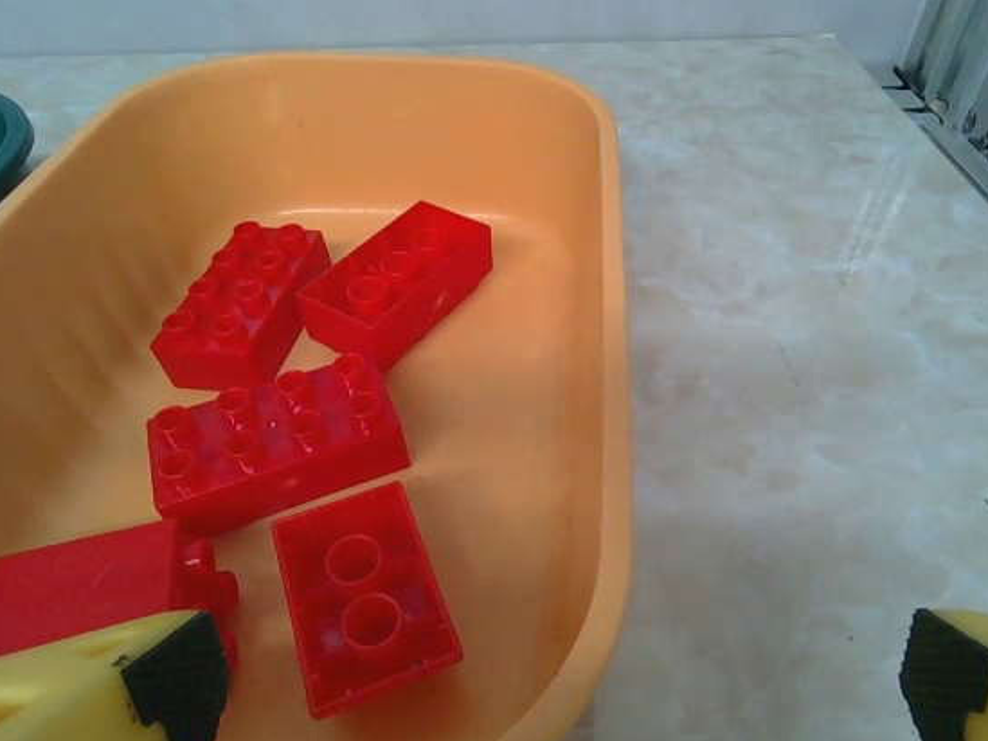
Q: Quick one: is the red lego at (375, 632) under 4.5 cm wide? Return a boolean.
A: True
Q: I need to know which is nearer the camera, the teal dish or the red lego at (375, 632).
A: The red lego.
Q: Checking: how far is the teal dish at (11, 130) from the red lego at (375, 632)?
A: 19.3 cm.
